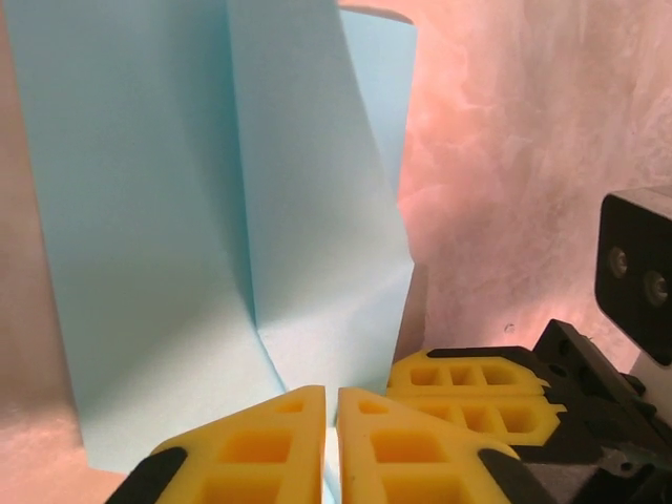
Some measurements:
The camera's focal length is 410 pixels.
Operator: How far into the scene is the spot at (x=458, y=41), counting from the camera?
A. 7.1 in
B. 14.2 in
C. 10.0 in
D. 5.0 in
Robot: D
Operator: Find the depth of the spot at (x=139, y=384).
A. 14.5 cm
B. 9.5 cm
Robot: B
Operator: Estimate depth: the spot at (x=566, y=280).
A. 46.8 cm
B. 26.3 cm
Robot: B
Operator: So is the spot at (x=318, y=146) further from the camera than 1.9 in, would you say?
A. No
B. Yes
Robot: B
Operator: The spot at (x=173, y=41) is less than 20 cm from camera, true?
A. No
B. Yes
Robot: B
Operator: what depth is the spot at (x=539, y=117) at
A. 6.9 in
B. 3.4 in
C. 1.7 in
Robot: A
